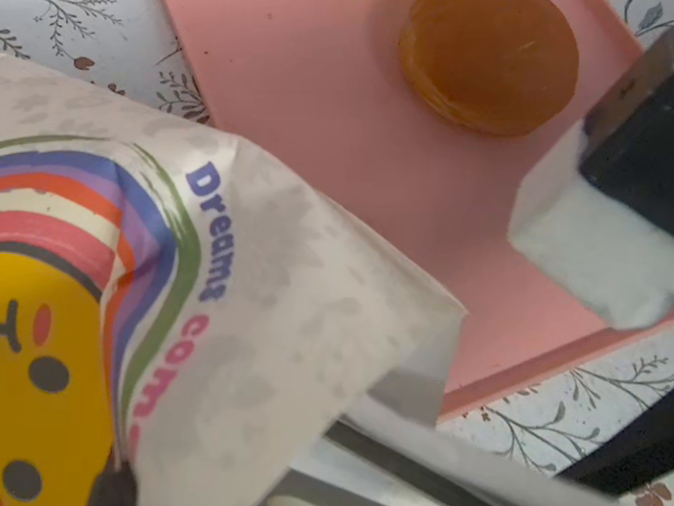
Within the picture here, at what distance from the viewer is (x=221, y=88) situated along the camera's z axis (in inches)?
14.44

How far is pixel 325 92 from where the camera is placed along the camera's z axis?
388 millimetres

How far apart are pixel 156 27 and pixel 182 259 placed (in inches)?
11.80

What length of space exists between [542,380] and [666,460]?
0.175 m

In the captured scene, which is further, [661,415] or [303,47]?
[303,47]

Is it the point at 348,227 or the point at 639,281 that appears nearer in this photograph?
the point at 348,227

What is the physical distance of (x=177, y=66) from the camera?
1.202 ft

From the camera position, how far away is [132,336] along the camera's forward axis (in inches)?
4.05

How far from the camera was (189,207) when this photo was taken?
120 millimetres

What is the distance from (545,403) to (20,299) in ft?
1.020

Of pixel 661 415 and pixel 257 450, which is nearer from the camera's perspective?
pixel 257 450

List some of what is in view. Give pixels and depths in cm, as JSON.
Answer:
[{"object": "dark brown round bun", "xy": [488, 53], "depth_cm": 38.2}]

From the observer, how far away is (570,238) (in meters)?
0.142

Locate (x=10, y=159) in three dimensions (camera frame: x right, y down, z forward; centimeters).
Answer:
(-7.0, -1.8, 12.7)

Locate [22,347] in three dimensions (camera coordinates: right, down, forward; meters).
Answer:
(-0.057, 0.017, 0.112)

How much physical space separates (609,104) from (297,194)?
0.198 feet

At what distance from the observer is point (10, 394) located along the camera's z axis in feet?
0.359

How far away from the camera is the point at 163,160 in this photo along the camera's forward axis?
0.126 m
